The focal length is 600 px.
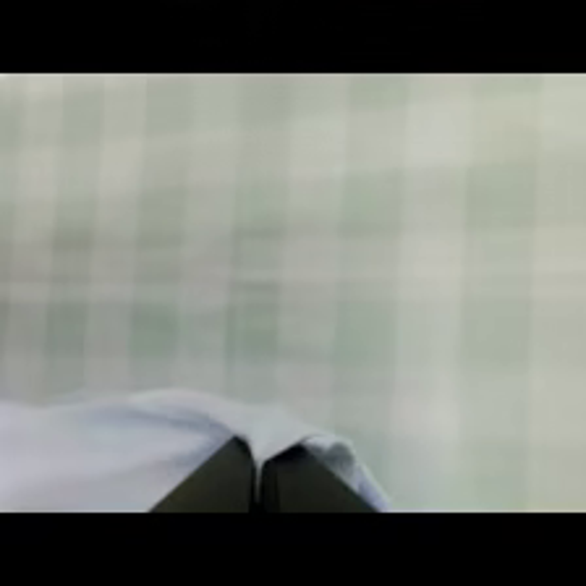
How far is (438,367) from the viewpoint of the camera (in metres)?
0.38

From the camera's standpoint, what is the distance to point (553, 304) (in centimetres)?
36.6

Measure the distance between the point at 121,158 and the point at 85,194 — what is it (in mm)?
43

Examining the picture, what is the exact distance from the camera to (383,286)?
0.40 meters

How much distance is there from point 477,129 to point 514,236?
0.07 m

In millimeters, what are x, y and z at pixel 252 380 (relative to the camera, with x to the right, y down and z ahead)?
(-1, 39, 428)

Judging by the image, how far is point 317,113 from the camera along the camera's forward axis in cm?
42.9

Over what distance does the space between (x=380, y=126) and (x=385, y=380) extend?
174 millimetres

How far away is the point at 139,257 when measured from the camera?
469 millimetres

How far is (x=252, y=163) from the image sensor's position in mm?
444

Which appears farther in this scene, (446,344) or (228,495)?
(446,344)

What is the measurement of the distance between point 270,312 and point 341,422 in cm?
9.2

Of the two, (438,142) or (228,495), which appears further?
(438,142)

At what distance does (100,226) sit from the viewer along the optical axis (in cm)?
48.4

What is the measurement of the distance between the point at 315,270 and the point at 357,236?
1.45 inches

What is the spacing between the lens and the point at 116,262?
476mm

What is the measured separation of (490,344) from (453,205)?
9.3 centimetres

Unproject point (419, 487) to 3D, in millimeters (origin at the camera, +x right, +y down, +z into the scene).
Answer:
(105, 103, 380)

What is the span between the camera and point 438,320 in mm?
388

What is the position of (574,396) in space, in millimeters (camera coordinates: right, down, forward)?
(189, 42, 356)
